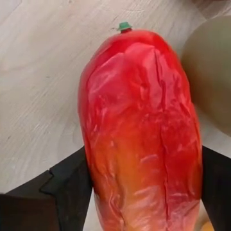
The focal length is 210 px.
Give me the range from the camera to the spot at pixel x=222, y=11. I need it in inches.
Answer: around 4.8 in
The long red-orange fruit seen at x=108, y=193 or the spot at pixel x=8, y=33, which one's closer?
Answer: the long red-orange fruit seen at x=108, y=193
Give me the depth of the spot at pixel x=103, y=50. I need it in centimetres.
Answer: around 7.4 cm
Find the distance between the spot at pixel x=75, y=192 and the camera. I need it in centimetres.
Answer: around 7.4 cm
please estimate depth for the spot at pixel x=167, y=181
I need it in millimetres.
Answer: around 77 mm
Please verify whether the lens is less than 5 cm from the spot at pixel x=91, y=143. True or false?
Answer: false
